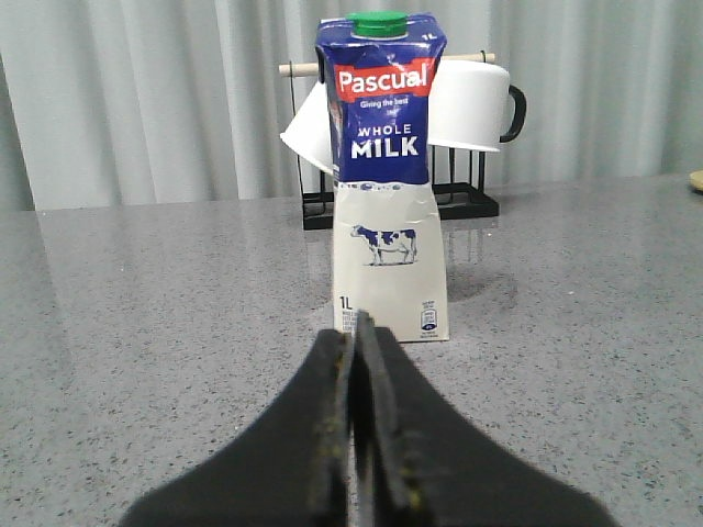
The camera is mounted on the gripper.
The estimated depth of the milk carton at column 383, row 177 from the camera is 11.9 inches.
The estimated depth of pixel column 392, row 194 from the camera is 12.0 inches.
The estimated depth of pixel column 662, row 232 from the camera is 21.1 inches.
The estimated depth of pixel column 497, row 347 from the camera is 13.3 inches.
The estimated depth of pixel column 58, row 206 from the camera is 30.5 inches.
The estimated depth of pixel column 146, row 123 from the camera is 29.2 inches.
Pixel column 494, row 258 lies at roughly 19.3 inches from the camera.
